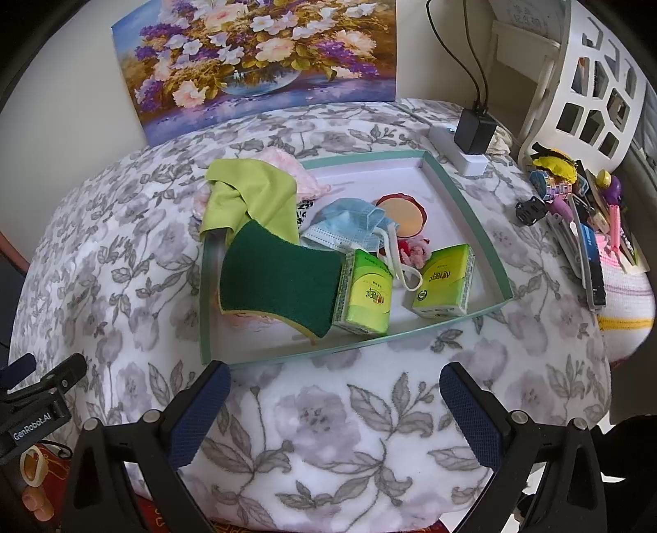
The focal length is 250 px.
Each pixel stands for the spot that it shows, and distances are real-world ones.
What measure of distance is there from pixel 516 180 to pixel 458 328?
30.8cm

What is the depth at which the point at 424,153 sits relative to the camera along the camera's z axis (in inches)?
11.63

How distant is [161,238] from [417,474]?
1.318 feet

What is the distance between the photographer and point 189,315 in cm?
23.6

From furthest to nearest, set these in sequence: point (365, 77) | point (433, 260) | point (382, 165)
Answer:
1. point (365, 77)
2. point (382, 165)
3. point (433, 260)

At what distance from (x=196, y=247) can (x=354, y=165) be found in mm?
228

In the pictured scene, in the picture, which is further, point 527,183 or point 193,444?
point 527,183

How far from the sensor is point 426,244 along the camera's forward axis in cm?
22.8

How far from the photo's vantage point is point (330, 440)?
0.592 feet

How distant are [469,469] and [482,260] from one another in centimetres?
21.1

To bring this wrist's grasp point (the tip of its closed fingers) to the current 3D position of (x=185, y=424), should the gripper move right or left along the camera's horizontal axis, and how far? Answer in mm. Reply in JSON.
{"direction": "left", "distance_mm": 50}

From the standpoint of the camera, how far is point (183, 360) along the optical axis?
8.46 inches

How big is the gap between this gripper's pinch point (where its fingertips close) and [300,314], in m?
0.069

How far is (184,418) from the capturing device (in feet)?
0.213

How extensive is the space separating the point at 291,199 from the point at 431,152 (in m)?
0.270

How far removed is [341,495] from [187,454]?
0.160 meters

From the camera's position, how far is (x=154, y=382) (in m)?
0.203

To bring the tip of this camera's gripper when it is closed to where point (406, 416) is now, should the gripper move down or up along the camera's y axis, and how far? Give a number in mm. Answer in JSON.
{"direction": "down", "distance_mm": 70}

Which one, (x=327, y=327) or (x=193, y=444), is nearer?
(x=193, y=444)

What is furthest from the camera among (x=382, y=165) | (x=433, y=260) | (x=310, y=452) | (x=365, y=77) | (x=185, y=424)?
(x=365, y=77)

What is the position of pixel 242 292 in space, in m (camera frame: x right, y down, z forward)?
(-0.064, 0.003, 0.171)

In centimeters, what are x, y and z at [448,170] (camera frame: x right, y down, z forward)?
(17.3, -17.6, 31.8)

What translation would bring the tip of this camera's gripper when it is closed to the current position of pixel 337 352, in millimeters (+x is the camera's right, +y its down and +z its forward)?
(3, 19, 86)

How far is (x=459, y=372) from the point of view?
9.2 cm

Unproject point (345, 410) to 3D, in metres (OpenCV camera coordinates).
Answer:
(0.010, 0.101, 0.192)

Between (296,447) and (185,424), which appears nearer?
(185,424)

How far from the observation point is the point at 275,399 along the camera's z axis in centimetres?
19.8
